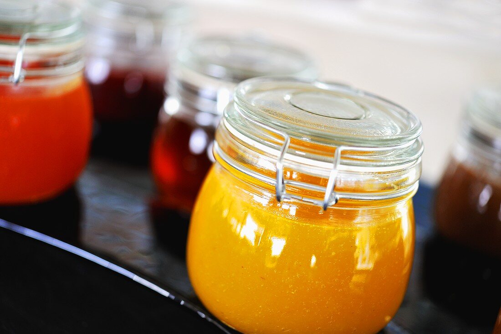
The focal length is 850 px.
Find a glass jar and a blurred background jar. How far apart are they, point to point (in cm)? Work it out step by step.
Glass jar: at (307, 210), depth: about 34.6 cm
Blurred background jar: at (204, 114), depth: about 45.7 cm
Offset across the image: about 6.6 cm
Depth offset = 45.7 - 34.6 = 11.1 cm
Distance = sqrt(offset across the image^2 + depth offset^2) = sqrt(6.6^2 + 11.1^2) = 12.9 cm
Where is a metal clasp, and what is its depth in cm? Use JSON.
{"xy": [331, 181], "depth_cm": 33.2}
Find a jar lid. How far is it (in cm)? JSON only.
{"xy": [321, 140], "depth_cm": 33.8}
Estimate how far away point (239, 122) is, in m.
0.36
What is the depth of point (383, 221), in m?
0.36
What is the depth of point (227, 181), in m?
0.37
